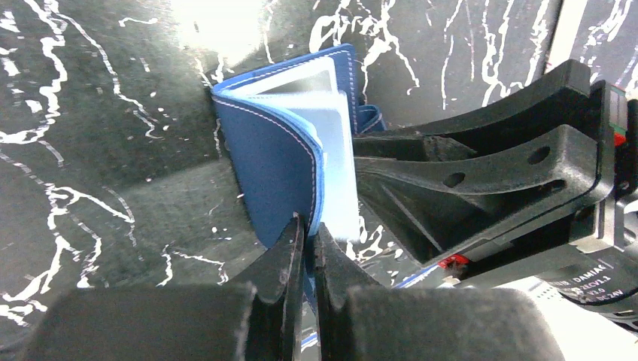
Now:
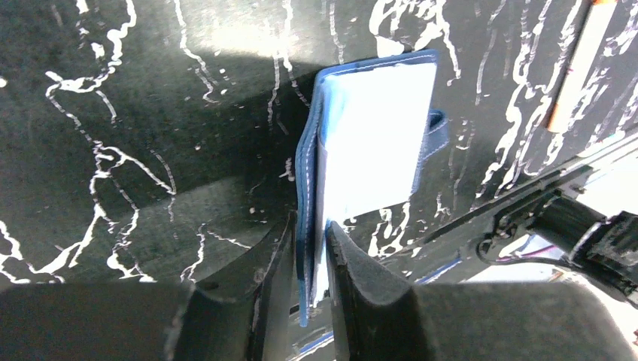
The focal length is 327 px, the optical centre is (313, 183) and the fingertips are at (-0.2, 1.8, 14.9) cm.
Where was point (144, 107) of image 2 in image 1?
[89, 150]
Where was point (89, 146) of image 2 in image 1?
[41, 188]
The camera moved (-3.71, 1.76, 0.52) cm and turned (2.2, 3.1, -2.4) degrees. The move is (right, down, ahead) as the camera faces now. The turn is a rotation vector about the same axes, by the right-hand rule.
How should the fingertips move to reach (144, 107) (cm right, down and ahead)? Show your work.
Same point in image 1: (89, 150)
Lens distortion: small
With the camera's turn undone = (89, 150) rotated by (-2.2, -3.1, 2.4) degrees = (64, 152)
Parallax in x = 64 - 144 = -80 px
Pixels from centre = 64 - 313 = -249 px
Depth = (focal length * move right - pixels from centre * move ahead) / parallax = (327 * (-3.71) - (-249) * 0.52) / (-80) = (-1213.17 - (-129.48)) / (-80) = -1083.69 / (-80) = 13.5 cm
Right of the camera = (x - centre x) * depth / focal length = (144 - 313) * 13.5 / 327 = -7.0 cm
Down from the camera = (y - centre y) * depth / focal length = (107 - 183) * 13.5 / 327 = -3.1 cm
Offset = (right, down, depth) - fingertips = (-7.0, -3.1, 13.5) - (-0.2, 1.8, 14.9) = (-6.8, -4.9, -1.4) cm
Between the fingers? no
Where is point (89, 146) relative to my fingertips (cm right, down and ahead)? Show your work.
Same point in image 1: (41, 188)
Lens distortion: small
With the camera's turn undone = (41, 188) rotated by (-2.2, -3.1, 2.4) degrees = (9, 189)
Parallax in x = 9 - 89 = -80 px
Pixels from centre = 9 - 313 = -304 px
Depth = (focal length * move right - pixels from centre * move ahead) / parallax = (327 * (-3.71) - (-304) * 0.52) / (-80) = (-1213.17 - (-158.08)) / (-80) = -1055.09 / (-80) = 13.2 cm
Right of the camera = (x - centre x) * depth / focal length = (89 - 313) * 13.2 / 327 = -9.0 cm
Down from the camera = (y - centre y) * depth / focal length = (146 - 183) * 13.2 / 327 = -1.5 cm
Offset = (right, down, depth) - fingertips = (-9.0, -1.5, 13.2) - (-0.2, 1.8, 14.9) = (-8.8, -3.3, -1.7) cm
Between the fingers? no
